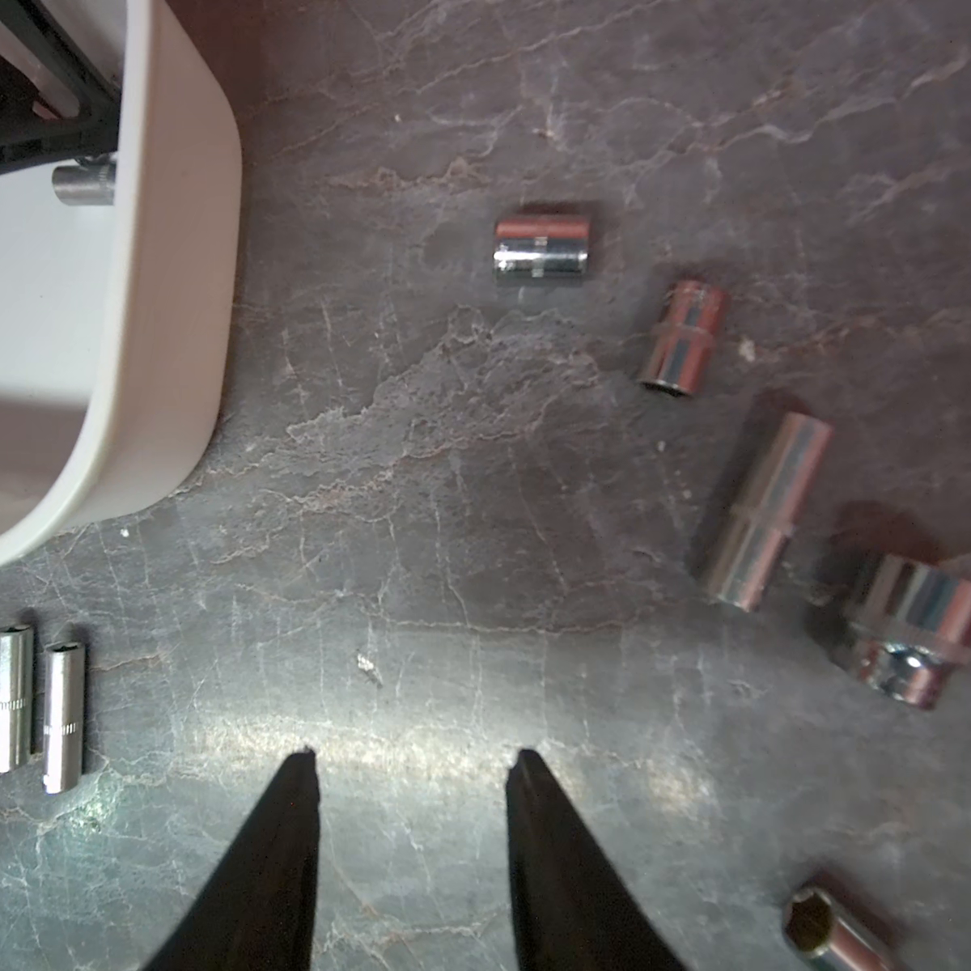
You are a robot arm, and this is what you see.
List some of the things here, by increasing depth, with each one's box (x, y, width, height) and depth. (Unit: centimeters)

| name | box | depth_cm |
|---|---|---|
| silver metal socket | [702, 413, 131, 198] | 13.8 |
| silver metal socket | [638, 280, 89, 116] | 13.9 |
| silver metal socket | [493, 214, 98, 70] | 14.7 |
| silver metal socket | [43, 642, 42, 152] | 18.9 |

